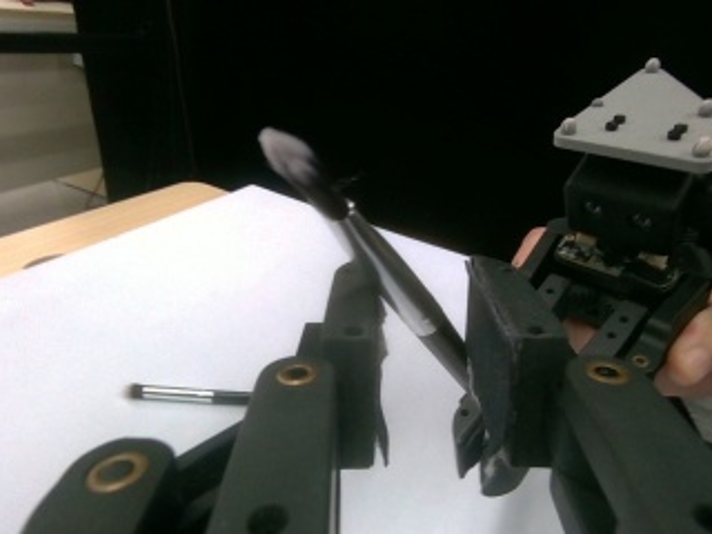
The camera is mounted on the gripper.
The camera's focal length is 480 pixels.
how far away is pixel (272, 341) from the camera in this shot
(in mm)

360 millimetres

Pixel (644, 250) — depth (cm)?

18.9 centimetres

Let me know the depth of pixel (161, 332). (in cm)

35.3 centimetres

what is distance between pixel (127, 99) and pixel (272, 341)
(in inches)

45.9 inches

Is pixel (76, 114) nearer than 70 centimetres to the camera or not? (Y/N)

N

